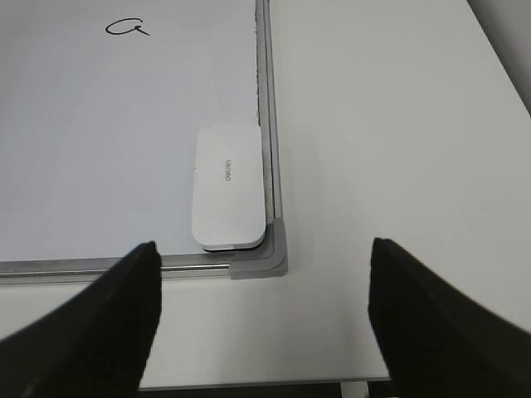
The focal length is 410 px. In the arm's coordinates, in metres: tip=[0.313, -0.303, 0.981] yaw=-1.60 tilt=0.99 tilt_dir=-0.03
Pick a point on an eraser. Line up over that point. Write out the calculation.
Eraser: pixel (227, 186)
Where the gripper would land: (262, 370)
Offset right in the image ≈ -0.027 m
Offset up in the image ≈ 0.138 m
Image right, in the arm's axes = (cos(yaw), sin(yaw)) = (cos(-1.60), sin(-1.60)) = (-0.029, -1.000)
Image up, in the arm's axes = (-sin(yaw), cos(yaw)) = (1.000, -0.029)
Move = offset right * image right + offset up * image up = -0.027 * (-0.029, -1.000) + 0.138 * (1.000, -0.029) = (0.139, 0.023) m
Goal = tip + move = (0.313, -0.303) + (0.139, 0.023) = (0.452, -0.280) m
Distance to move = sqrt(0.139^2 + 0.023^2) = 0.141 m
Lined up to begin with (within 0.02 m)? 0.141 >= 0.02, so no
